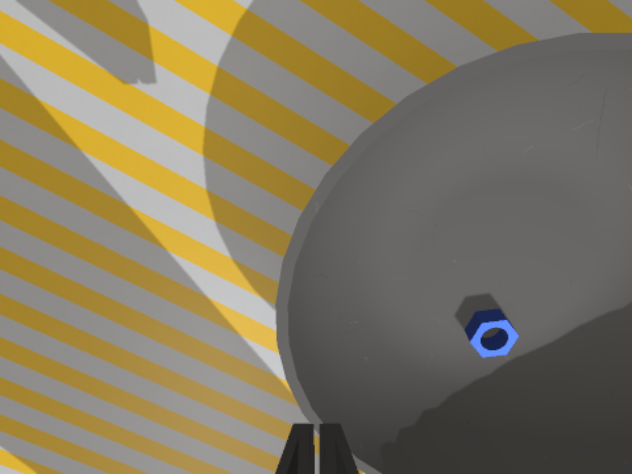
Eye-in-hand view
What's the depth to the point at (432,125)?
131 millimeters
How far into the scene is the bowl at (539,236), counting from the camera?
156 millimeters
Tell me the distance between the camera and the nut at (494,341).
168 millimeters
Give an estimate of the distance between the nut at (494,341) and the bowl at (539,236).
36 millimeters
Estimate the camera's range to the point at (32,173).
149 millimeters
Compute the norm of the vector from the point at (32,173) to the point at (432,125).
111 millimeters
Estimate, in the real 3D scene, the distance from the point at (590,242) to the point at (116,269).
143 millimeters
